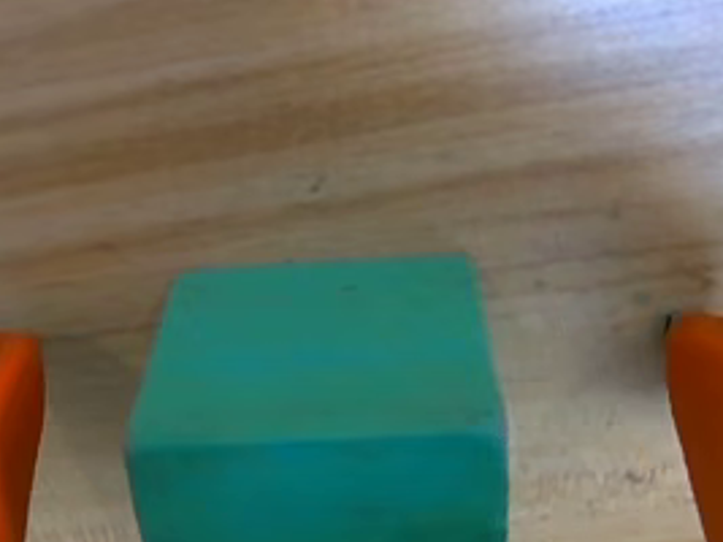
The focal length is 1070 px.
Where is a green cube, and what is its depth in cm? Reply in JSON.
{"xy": [320, 456], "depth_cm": 11.0}
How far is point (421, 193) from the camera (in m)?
0.140
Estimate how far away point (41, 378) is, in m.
0.144
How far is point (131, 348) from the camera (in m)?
0.154
